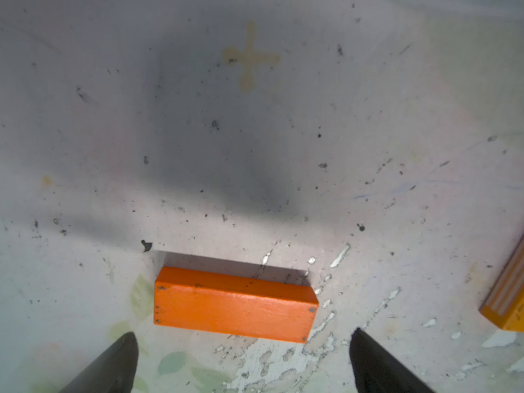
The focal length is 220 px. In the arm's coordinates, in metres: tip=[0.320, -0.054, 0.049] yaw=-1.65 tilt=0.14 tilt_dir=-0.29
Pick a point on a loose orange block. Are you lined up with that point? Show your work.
Loose orange block: pixel (235, 304)
Spot straight below the gripper: (242, 294)
Offset right in the picture ≈ -0.004 m
Offset up in the picture ≈ -0.006 m
Picture right, in the arm's axes = (cos(yaw), sin(yaw)) = (cos(-1.65), sin(-1.65)) = (-0.079, -0.997)
Picture up, in the arm's axes = (-sin(yaw), cos(yaw)) = (0.997, -0.079)
Move = offset right × picture right + offset up × picture up = -0.004 × (-0.079, -0.997) + (-0.006) × (0.997, -0.079) = (-0.006, 0.004) m
Target = tip + move = (0.320, -0.054) + (-0.006, 0.004) = (0.314, -0.050) m
Distance to move = √((-0.006)² + 0.004²) = 0.007 m
Lined up (within 0.02 m)? 0.007 < 0.02, so yes
